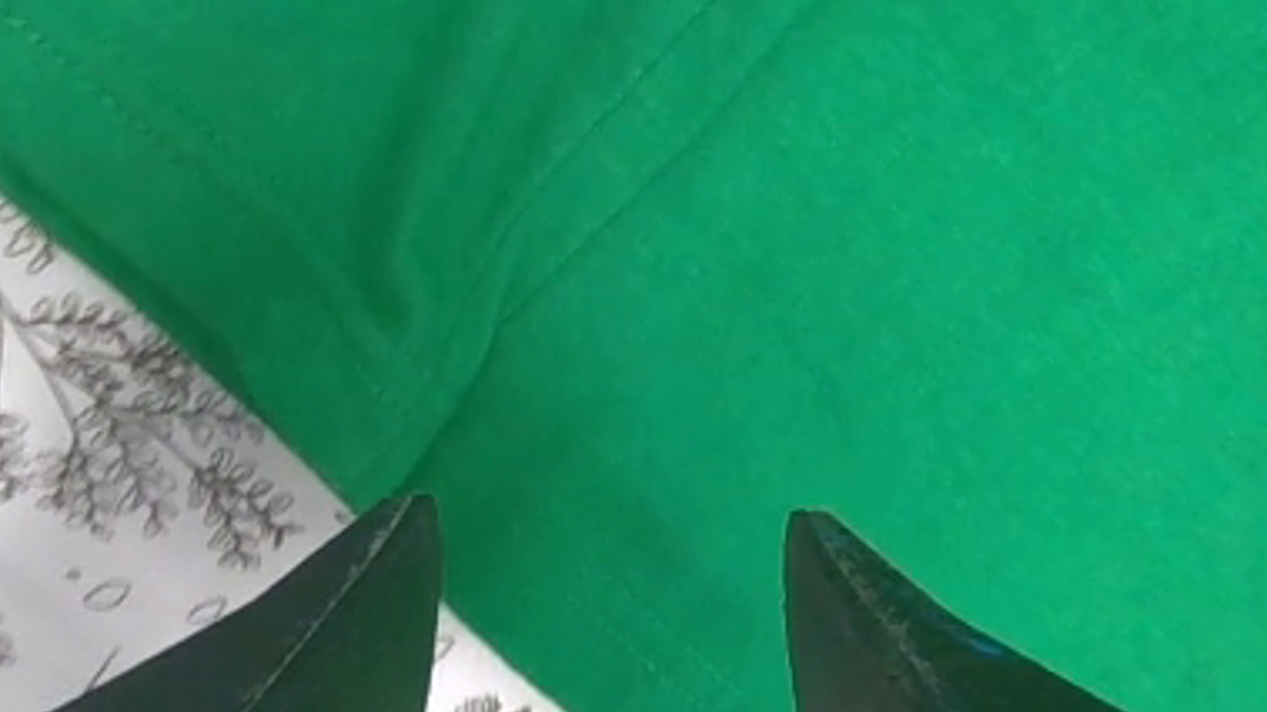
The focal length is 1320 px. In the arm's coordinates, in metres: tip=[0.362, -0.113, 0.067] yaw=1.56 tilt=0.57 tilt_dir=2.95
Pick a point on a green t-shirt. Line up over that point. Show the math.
Green t-shirt: pixel (1041, 65)
Going straight down, the gripper lands at: (575, 395)
Offset right in the image ≈ 0.066 m
Offset up in the image ≈ 0.048 m
Image right, in the arm's axes = (cos(yaw), sin(yaw)) = (cos(1.56), sin(1.56)) = (0.011, 1.000)
Image up, in the arm's axes = (-sin(yaw), cos(yaw)) = (-1.000, 0.011)
Move = offset right × image right + offset up × image up = 0.066 × (0.011, 1.000) + 0.048 × (-1.000, 0.011) = (-0.047, 0.067) m
Goal = tip + move = (0.362, -0.113) + (-0.047, 0.067) = (0.315, -0.046) m
Length of the move = √((-0.047)² + 0.067²) = 0.082 m
Lined up before the move (within 0.02 m)? 0.082 ≥ 0.02, so no
